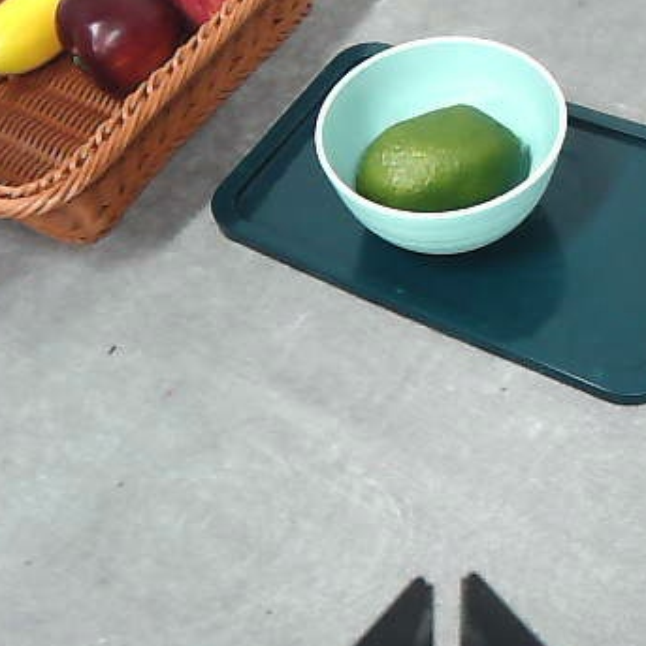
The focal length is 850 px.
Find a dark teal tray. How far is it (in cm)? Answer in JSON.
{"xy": [597, 294], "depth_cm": 41.7}
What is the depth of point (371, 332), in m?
0.423
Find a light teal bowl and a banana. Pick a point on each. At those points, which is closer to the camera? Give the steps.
Light teal bowl: pixel (424, 74), depth ≈ 43.4 cm
Banana: pixel (16, 36), depth ≈ 49.5 cm
Comparison: 43.4 < 49.5
Closer: light teal bowl
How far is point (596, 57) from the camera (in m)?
0.509
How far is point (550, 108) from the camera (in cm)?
40.6
